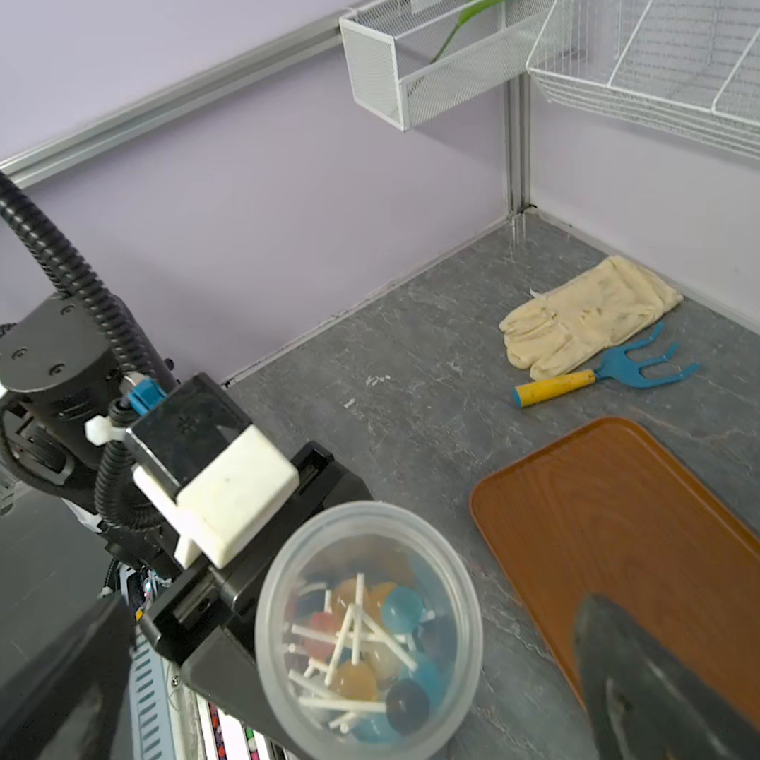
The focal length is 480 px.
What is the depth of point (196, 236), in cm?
70.4
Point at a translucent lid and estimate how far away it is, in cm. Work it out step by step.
Pixel: (395, 693)
Opposite edges: (256, 638), (481, 638)
Apparent span = 481 - 256 = 225 px
Actual span: about 6.0 cm
Depth = focal length * actual span / apparent span = 480 * 6.0 / 225 = 12.8 cm
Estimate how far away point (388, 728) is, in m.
0.120
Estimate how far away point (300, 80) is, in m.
0.659
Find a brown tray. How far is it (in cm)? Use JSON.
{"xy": [597, 517], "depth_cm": 50.6}
